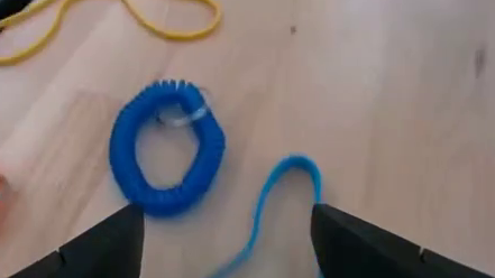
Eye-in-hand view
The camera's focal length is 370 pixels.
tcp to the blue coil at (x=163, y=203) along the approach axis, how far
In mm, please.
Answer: It's 17 millimeters.
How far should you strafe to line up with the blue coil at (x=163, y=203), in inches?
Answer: Should be 0.9 inches left.
